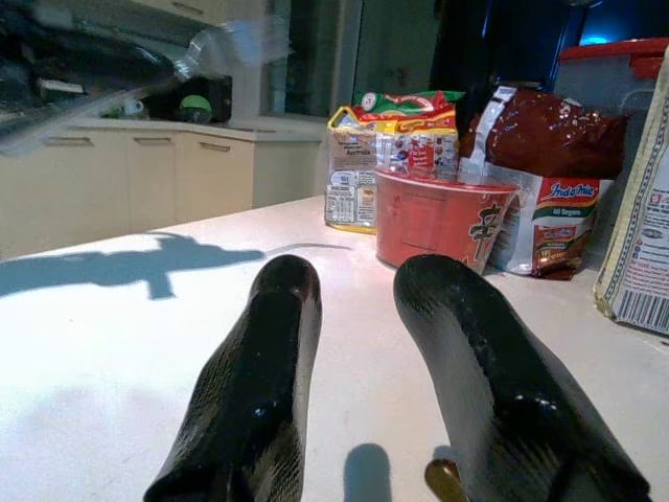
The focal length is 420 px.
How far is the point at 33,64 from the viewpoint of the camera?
20.5 centimetres

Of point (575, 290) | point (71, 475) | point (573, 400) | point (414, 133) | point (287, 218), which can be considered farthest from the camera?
point (287, 218)

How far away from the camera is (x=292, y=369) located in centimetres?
6.1

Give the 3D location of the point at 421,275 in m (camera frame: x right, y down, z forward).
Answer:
(0.019, 0.007, 0.091)

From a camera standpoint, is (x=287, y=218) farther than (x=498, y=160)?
Yes

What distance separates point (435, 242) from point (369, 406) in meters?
0.189

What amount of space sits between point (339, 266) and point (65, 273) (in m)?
0.211

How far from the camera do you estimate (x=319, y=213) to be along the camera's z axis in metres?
0.560

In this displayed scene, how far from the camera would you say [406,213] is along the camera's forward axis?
0.356 m

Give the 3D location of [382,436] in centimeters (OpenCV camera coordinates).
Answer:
(2.1, 8.1, 17.7)

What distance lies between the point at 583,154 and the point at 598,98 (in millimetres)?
96

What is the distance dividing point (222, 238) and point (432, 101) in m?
0.308

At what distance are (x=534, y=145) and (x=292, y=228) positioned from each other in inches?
10.26

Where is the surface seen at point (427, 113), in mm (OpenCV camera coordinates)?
(107, -148, 479)

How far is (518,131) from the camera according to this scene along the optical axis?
0.397 metres

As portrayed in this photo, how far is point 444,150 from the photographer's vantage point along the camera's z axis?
1.467 feet

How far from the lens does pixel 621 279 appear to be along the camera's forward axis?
30.7 centimetres

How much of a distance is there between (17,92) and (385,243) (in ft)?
0.917

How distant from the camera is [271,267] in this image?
9.3 centimetres

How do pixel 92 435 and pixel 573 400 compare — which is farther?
pixel 92 435

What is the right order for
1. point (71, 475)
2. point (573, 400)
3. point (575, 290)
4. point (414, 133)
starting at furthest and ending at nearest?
1. point (414, 133)
2. point (575, 290)
3. point (71, 475)
4. point (573, 400)

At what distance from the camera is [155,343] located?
0.750ft
